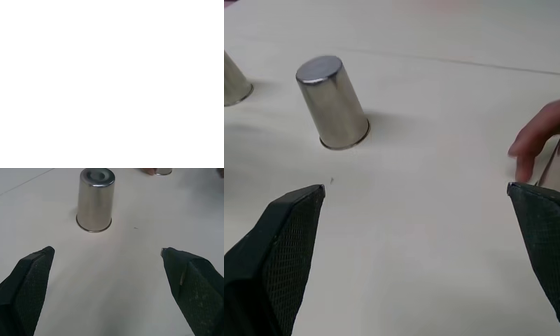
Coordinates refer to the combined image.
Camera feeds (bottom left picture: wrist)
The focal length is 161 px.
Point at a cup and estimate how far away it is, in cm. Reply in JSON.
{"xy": [95, 199], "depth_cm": 21.9}
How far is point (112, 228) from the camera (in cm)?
26.1
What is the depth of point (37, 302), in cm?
7.4
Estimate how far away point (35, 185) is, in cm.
31.9
